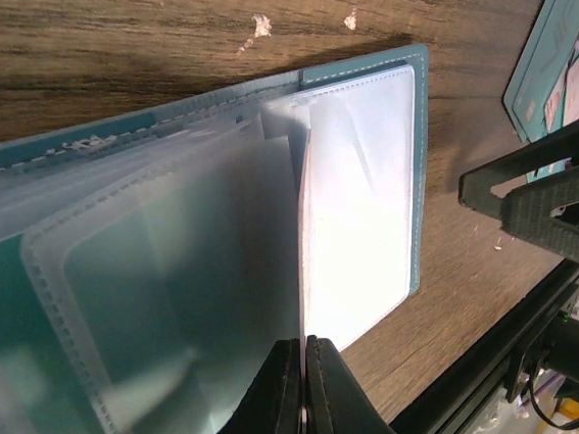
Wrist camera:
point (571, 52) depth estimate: 24.8 centimeters.
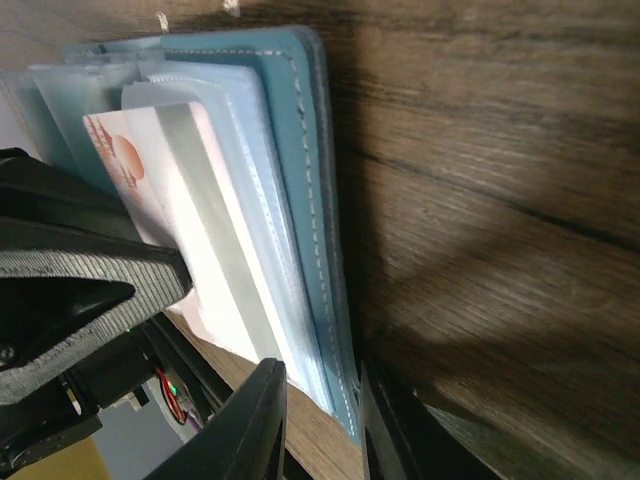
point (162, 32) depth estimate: 9.9 centimeters.
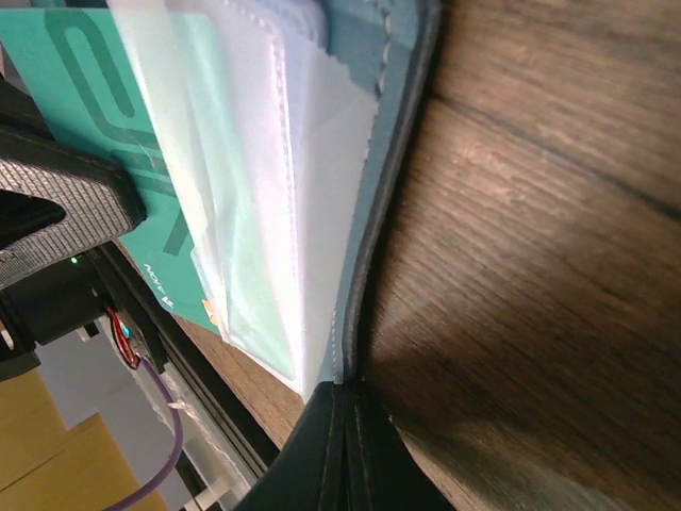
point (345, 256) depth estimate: 6.8 centimeters.
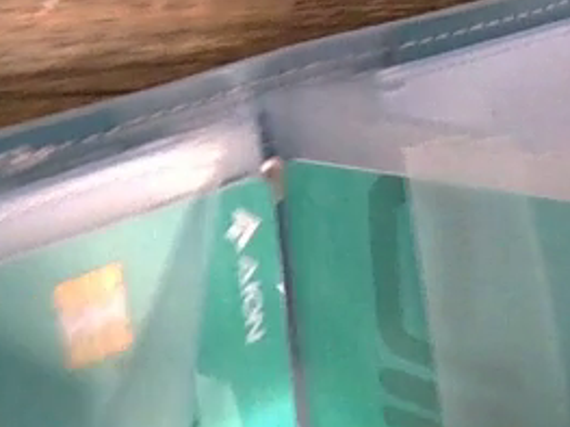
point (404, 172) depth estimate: 9.9 centimeters.
